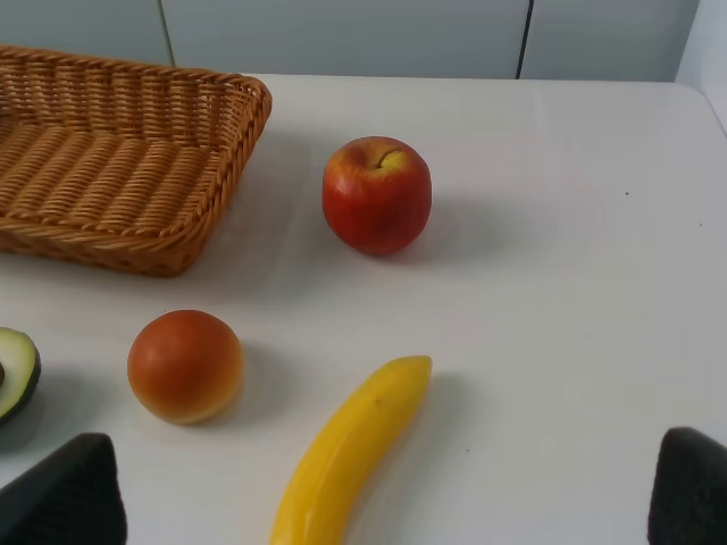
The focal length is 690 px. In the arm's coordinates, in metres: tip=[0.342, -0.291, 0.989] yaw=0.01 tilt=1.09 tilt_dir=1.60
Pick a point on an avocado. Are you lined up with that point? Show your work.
Avocado: pixel (18, 352)
Going straight down, the gripper lands: below the image
Offset right in the image ≈ -0.203 m
Offset up in the image ≈ 0.178 m
Image right, in the arm's axes = (cos(yaw), sin(yaw)) = (cos(0.01), sin(0.01)) = (1.000, 0.010)
Image up, in the arm's axes = (-sin(yaw), cos(yaw)) = (-0.010, 1.000)
Move = offset right · image right + offset up · image up = -0.203 · (1.000, 0.010) + 0.178 · (-0.010, 1.000) = (-0.205, 0.176) m
Goal = tip + move = (0.342, -0.291) + (-0.205, 0.176) = (0.137, -0.115) m
Distance to move = √((-0.205)² + 0.176²) = 0.270 m
Lined up (within 0.02 m)? 0.270 ≥ 0.02, so no
